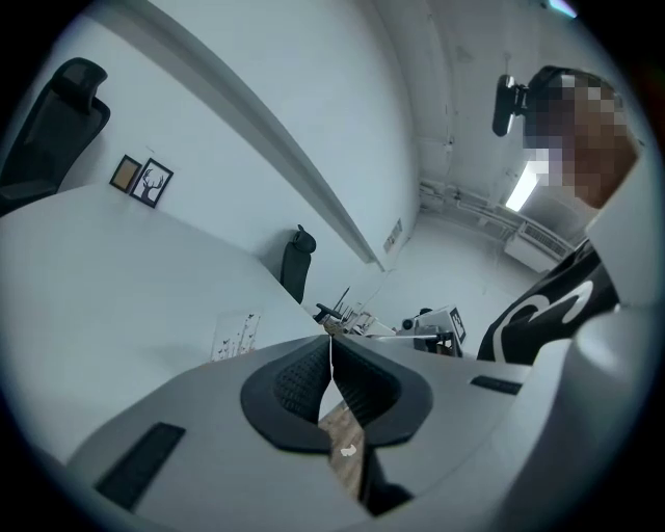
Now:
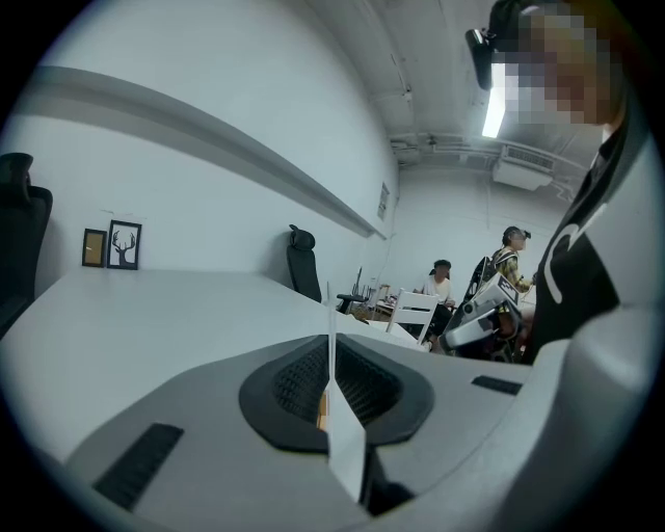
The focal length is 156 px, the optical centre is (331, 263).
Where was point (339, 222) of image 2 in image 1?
[344, 240]
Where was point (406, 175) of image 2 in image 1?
[424, 219]
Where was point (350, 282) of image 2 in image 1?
[335, 298]
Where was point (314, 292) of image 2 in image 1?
[297, 292]
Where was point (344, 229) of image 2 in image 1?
[347, 247]
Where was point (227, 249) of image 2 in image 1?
[235, 224]
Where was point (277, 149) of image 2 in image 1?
[312, 156]
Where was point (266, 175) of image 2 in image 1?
[295, 174]
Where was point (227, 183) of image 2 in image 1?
[258, 168]
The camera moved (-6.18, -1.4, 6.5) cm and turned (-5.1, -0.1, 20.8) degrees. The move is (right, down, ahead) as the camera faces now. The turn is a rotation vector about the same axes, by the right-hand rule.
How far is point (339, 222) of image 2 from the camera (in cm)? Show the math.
Same point in image 1: (344, 240)
Lens distortion: small
Corrected for the turn = (344, 240) rotated by (5.1, 0.1, -20.8) degrees = (333, 223)
Disparity in x = 333 - 339 = -6 px, too small to triangulate
Depth ≈ 166.5 cm
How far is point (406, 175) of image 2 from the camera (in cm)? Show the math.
Same point in image 1: (424, 219)
Lens distortion: too large to triangulate
Depth ≈ 272.6 cm
